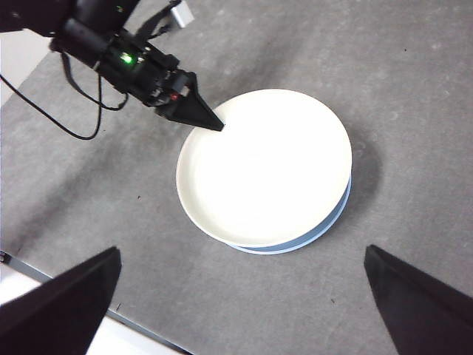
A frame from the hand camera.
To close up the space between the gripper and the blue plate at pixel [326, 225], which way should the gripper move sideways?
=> right
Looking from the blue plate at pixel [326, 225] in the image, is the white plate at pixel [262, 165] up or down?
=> up
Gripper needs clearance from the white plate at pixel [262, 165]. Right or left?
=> left
